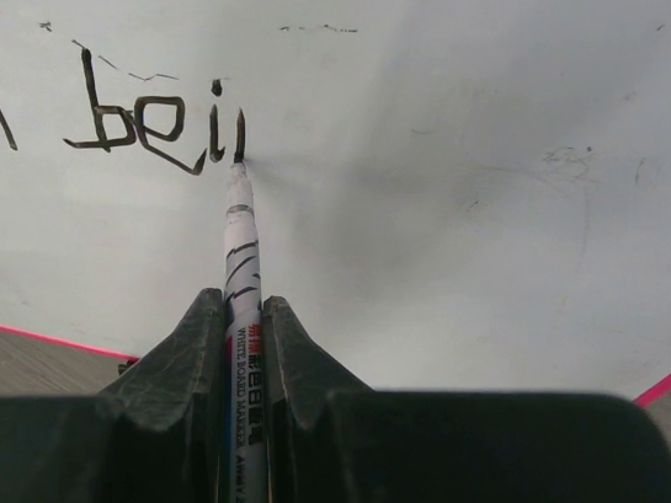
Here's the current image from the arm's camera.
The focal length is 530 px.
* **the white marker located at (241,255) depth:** 14 centimeters
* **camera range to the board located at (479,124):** 15 centimeters
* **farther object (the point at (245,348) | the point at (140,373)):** The point at (245,348)
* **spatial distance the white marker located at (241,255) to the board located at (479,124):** 7 centimeters
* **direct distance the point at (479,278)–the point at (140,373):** 15 centimeters
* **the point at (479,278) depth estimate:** 21 centimeters
